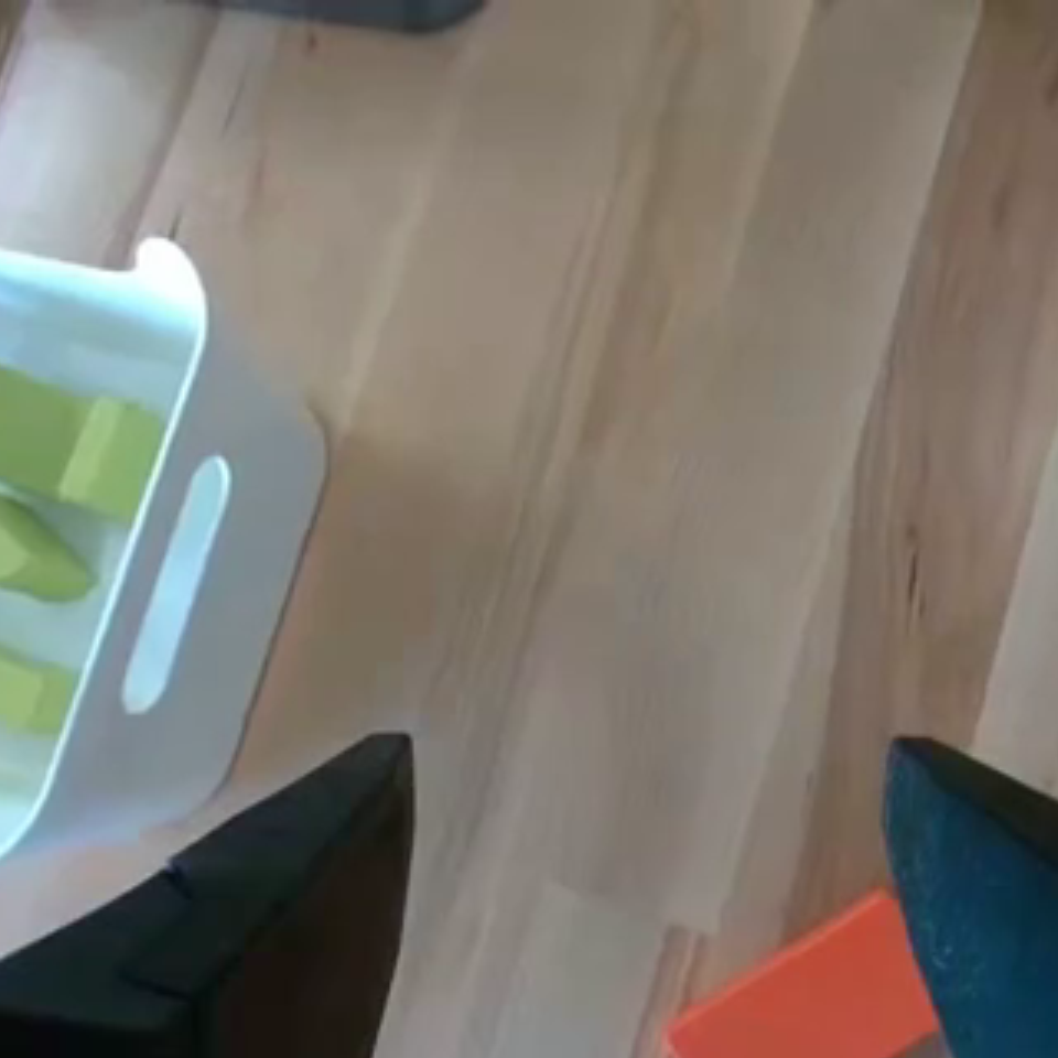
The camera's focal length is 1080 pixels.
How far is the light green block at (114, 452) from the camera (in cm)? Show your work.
Actual span ≈ 2.9 cm
Edge pixels: (93, 510), (133, 405)
Span in the image = √((133 − 93)² + (510 − 405)²) = 112 px
Distance from the camera = focal length × actual span ÷ span in the image = 1080 × 2.9 ÷ 112 = 28.0 cm
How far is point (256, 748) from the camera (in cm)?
28.6
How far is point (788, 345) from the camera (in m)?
0.278
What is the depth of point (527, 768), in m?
0.271
